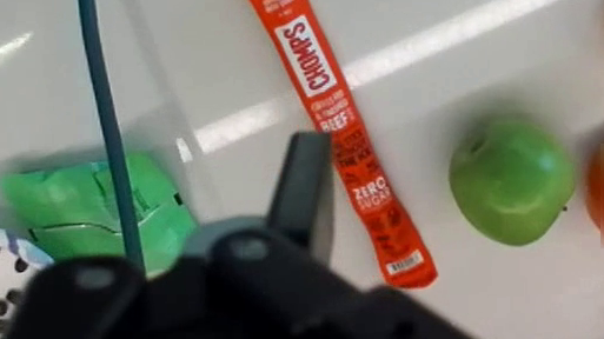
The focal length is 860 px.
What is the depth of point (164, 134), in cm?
51.5
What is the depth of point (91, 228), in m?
0.516
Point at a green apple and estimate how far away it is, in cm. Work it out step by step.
Location: (511, 179)
Opposite edges: (459, 140), (558, 216)
Apparent size = √((558 - 459)² + (216 - 140)²) = 125 px
Actual size ≈ 7.1 cm
Distance = focal length × actual size / apparent size = 860 × 7.1 / 125 = 48.8 cm
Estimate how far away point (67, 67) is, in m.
0.496
